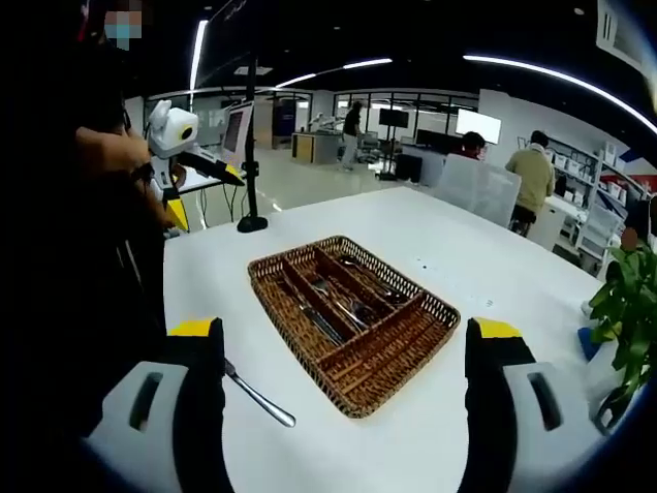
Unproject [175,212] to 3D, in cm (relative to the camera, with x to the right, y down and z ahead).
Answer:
(-20.7, -4.1, 23.8)

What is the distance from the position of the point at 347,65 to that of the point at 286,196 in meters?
3.768

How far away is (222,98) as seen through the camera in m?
4.514

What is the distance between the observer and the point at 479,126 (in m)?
2.011

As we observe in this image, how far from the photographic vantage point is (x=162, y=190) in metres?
0.238

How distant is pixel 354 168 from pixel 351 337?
5.054 metres

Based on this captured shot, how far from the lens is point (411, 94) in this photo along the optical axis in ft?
14.936

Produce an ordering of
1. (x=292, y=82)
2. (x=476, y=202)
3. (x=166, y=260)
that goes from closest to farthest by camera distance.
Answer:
1. (x=166, y=260)
2. (x=476, y=202)
3. (x=292, y=82)

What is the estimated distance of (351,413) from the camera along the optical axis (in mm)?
225

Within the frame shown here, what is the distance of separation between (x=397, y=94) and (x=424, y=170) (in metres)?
2.776

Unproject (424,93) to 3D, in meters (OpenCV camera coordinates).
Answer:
(2.477, -3.970, 4.264)

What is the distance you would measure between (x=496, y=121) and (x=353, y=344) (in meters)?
3.113

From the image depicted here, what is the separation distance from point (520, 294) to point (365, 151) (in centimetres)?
568.5

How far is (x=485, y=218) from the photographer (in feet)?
2.801

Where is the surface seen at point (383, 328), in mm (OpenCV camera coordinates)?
(90, 137, 337)

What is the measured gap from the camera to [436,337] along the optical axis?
1.095ft

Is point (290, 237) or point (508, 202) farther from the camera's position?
point (508, 202)

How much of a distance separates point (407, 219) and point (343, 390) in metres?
0.658

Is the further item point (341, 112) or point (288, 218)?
point (341, 112)

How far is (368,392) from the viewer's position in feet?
0.851

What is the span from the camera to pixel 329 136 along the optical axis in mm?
4770

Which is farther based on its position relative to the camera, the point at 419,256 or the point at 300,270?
the point at 419,256

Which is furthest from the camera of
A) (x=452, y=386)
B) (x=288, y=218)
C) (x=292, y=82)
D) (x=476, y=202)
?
(x=292, y=82)
